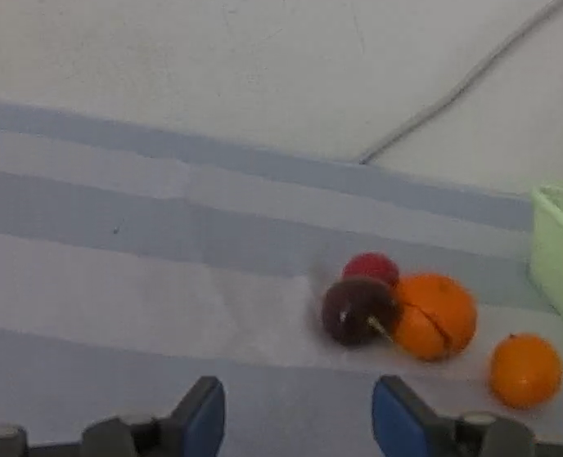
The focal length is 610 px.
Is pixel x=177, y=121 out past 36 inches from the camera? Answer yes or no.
No.

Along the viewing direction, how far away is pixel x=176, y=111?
16 inches.

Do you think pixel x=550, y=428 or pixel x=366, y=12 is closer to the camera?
Pixel x=550, y=428.

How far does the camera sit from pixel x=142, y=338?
8 inches.

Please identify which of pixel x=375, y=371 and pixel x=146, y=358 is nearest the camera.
Pixel x=146, y=358.

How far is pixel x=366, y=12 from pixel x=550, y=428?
12 inches.

